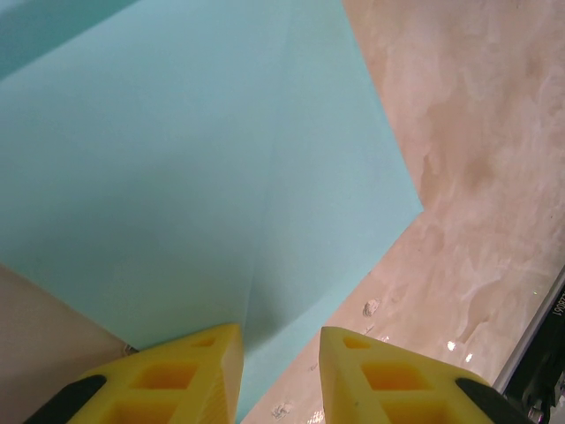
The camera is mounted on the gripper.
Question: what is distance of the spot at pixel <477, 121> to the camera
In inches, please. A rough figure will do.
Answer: Approx. 6 inches

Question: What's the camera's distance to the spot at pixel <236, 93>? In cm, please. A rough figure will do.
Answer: Approx. 8 centimeters

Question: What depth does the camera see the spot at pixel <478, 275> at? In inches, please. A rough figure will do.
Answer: Approx. 7 inches

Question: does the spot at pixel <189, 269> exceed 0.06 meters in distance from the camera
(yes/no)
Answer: Yes

